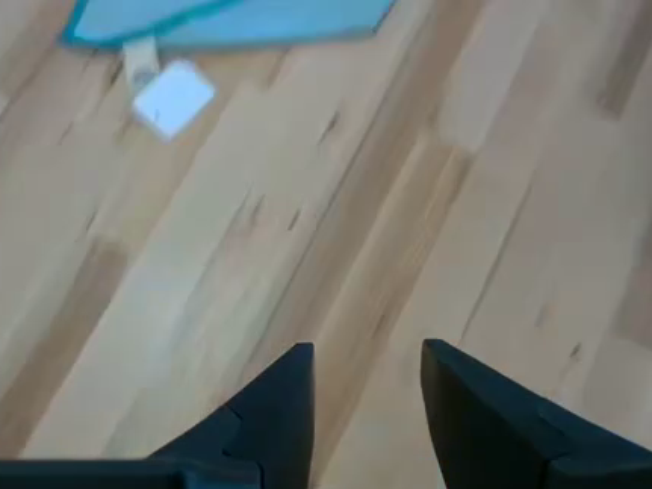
the light blue towel located at x=189, y=24 distance to camera - 14 in.
required jaw opening for the small white tag located at x=176, y=96 - 2 in.
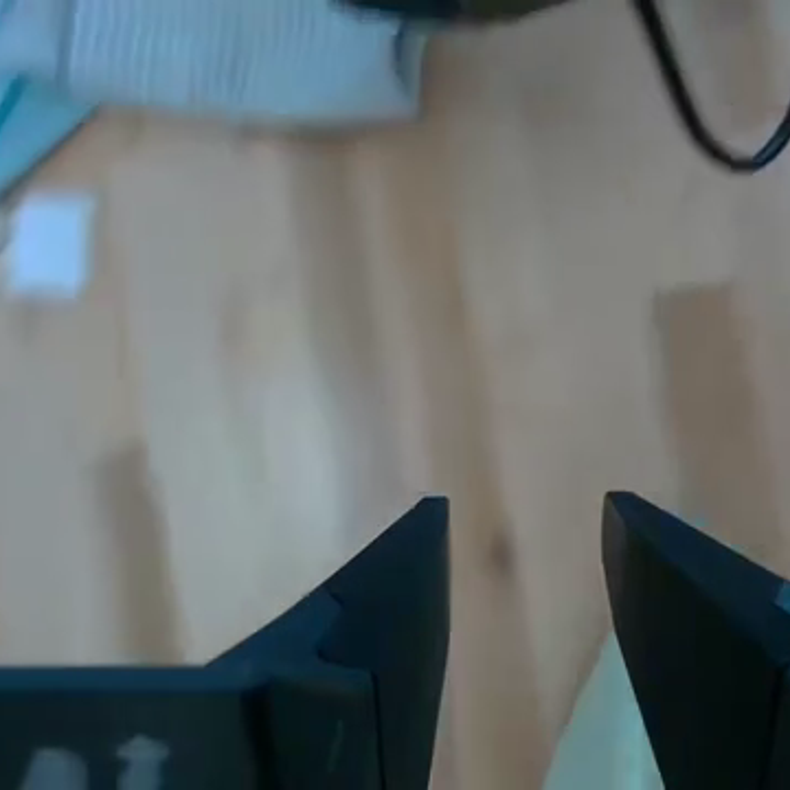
the small white tag located at x=47, y=244 distance to camera - 14 in.
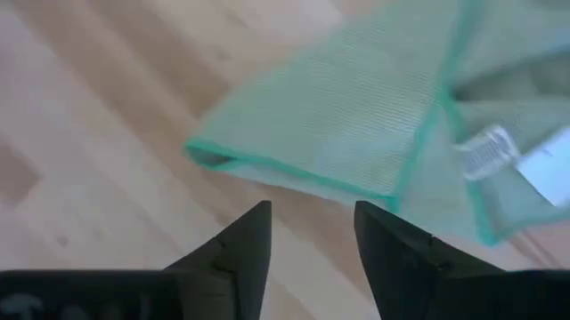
the small white tag located at x=487, y=152 distance to camera - 8 in.
